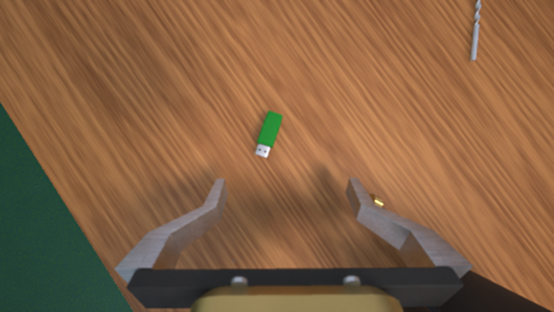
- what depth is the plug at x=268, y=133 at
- The camera is 12.3 cm from the plug at x=268, y=133.
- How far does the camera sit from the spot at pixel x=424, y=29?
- 13.9 cm or so.
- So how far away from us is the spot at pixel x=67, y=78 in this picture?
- The depth is 13.1 cm.
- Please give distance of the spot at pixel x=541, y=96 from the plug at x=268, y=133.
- About 18.5 cm apart.
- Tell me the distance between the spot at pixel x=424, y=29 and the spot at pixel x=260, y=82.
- Roughly 11.8 cm in a straight line.
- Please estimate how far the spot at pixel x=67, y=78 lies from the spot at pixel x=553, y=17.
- I get 33.0 cm.
